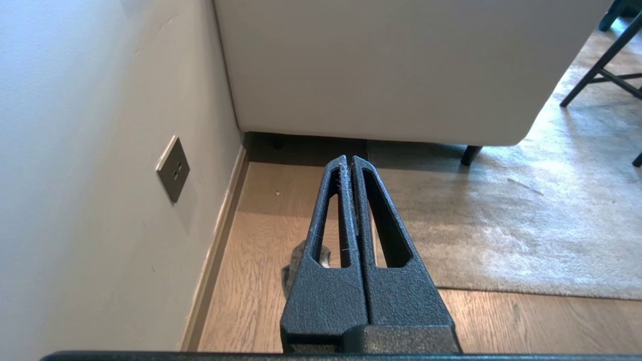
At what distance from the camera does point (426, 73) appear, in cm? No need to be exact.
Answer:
81cm
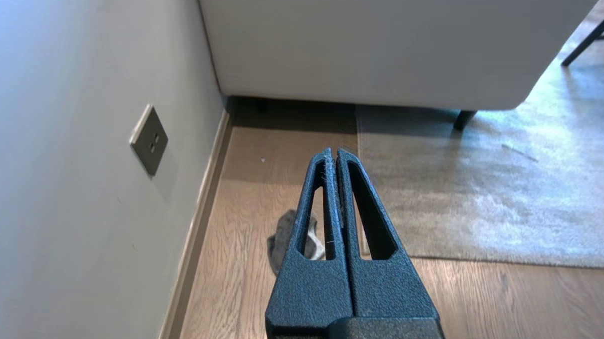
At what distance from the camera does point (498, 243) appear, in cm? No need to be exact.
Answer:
83cm
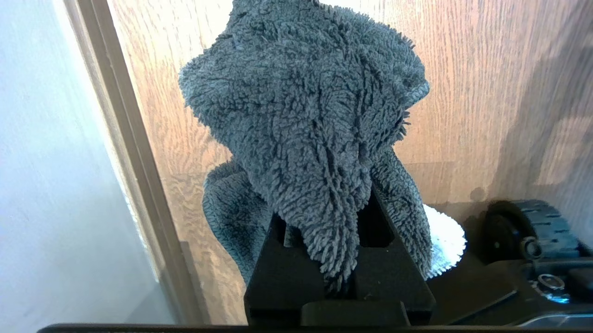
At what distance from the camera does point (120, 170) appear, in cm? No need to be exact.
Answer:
43cm
